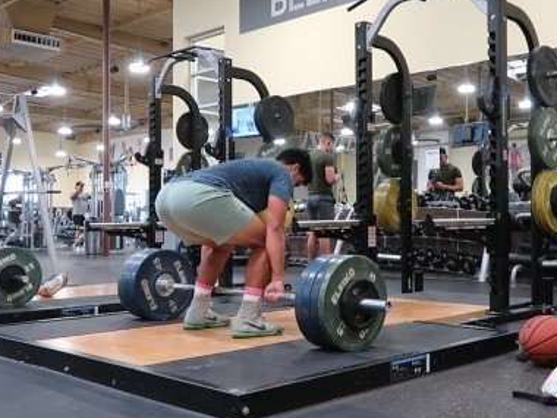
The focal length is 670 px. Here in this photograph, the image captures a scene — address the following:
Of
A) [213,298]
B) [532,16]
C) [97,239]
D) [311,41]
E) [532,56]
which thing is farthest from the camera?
[97,239]

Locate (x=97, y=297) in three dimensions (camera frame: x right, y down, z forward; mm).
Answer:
(-1264, 617, 4828)

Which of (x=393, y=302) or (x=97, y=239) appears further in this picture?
(x=97, y=239)

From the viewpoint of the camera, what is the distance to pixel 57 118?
20.8 metres

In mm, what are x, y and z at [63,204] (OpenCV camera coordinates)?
(-6611, -137, 21355)

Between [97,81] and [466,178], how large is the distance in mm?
12256

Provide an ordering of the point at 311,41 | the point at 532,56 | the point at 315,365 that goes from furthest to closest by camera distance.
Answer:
1. the point at 311,41
2. the point at 532,56
3. the point at 315,365

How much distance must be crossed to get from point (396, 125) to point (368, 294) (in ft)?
7.09

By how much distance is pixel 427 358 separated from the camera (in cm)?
258

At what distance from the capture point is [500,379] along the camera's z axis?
250 cm

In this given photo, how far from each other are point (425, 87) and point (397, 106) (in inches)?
90.2

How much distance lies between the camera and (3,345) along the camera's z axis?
10.1 ft

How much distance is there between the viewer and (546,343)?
8.53ft

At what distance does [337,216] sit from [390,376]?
365cm

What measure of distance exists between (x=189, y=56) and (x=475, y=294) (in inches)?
114

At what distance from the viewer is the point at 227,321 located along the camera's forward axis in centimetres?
333

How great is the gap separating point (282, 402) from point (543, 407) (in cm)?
84

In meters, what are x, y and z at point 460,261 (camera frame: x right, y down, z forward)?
(1.79, 0.52, 6.48)

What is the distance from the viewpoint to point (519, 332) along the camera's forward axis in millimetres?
2859

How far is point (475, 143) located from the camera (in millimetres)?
6401

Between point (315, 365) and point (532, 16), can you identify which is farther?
point (532, 16)

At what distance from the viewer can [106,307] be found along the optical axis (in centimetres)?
440

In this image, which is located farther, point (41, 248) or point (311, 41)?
point (41, 248)
